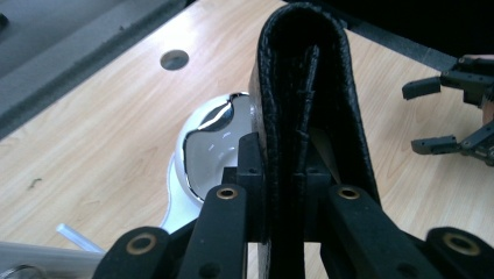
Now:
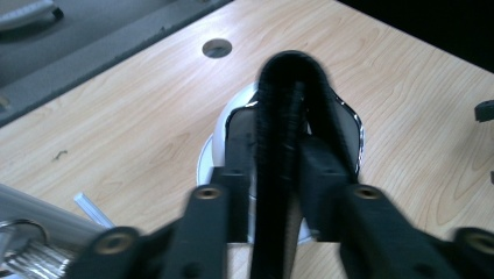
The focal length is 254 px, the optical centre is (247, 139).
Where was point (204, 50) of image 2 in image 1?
[162, 63]
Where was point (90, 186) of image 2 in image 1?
[69, 209]
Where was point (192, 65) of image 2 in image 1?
[153, 79]
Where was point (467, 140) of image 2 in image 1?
[398, 125]
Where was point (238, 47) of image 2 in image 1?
[194, 56]
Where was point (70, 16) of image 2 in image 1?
[17, 22]
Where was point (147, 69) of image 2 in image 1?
[108, 87]
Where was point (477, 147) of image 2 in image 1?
[405, 130]
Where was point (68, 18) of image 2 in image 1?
[14, 23]
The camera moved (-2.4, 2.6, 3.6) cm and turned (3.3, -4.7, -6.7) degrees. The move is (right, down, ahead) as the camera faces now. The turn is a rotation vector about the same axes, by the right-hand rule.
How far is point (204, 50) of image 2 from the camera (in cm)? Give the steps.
In image 1: (162, 63)
Lens distortion: small
Corrected for the turn = (162, 63) rotated by (-3.3, 4.7, 6.7) degrees = (194, 72)
Parallax in y = 72 - 50 = 22 px
Pixels from centre = 72 - 139 = -67 px
Depth = (focal length * move down - pixels from centre * move ahead) / parallax = (254 * 2.6 - (-67) * 3.6) / 22 = (660.4 - (-241.2)) / 22 = 901.6 / 22 = 41.0 cm
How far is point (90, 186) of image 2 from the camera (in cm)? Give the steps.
In image 1: (69, 209)
Lens distortion: small
Corrected for the turn = (69, 209) rotated by (-3.3, 4.7, 6.7) degrees = (89, 201)
Parallax in y = 201 - 186 = 15 px
Pixels from centre = 201 - 139 = 62 px
Depth = (focal length * move down - pixels from centre * move ahead) / parallax = (254 * 2.6 - 62 * 3.6) / 15 = (660.4 - 223.2) / 15 = 437.2 / 15 = 29.1 cm
